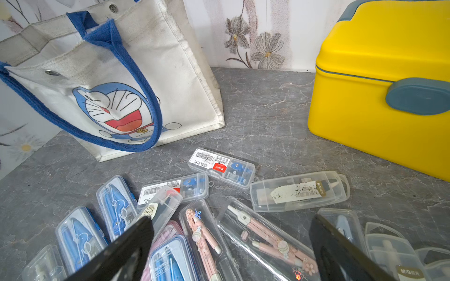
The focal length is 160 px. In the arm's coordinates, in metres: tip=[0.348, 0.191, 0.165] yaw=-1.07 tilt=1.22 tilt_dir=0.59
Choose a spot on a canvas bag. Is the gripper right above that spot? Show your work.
Canvas bag: pixel (121, 82)
Spot straight below the gripper: (256, 262)
Offset right in the image: about -0.149 m
Offset up in the image: about 0.170 m
Image right, in the arm's axes = (cos(yaw), sin(yaw)) = (cos(-1.07), sin(-1.07)) = (0.480, -0.877)
Image up, in the arm's axes = (-sin(yaw), cos(yaw)) = (0.877, 0.480)
Move = offset right * image right + offset up * image up = -0.149 * (0.480, -0.877) + 0.170 * (0.877, 0.480) = (0.078, 0.212) m
Target = tip + move = (0.348, 0.191) + (0.078, 0.212) = (0.426, 0.403) m
Length of the move = sqrt(0.078^2 + 0.212^2) = 0.226 m
Lined up (within 0.02 m)? 0.226 >= 0.02, so no
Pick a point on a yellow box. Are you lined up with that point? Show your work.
Yellow box: pixel (380, 102)
Spot straight below the gripper: (256, 262)
Offset right in the image: about 0.168 m
Offset up in the image: about 0.124 m
Image right, in the arm's axes = (cos(yaw), sin(yaw)) = (cos(-1.07), sin(-1.07)) = (0.480, -0.877)
Image up, in the arm's axes = (-sin(yaw), cos(yaw)) = (0.877, 0.480)
Move = offset right * image right + offset up * image up = 0.168 * (0.480, -0.877) + 0.124 * (0.877, 0.480) = (0.189, -0.088) m
Target = tip + move = (0.348, 0.191) + (0.189, -0.088) = (0.537, 0.103) m
Length of the move = sqrt(0.189^2 + (-0.088)^2) = 0.208 m
Lined up (within 0.02 m)? 0.208 >= 0.02, so no
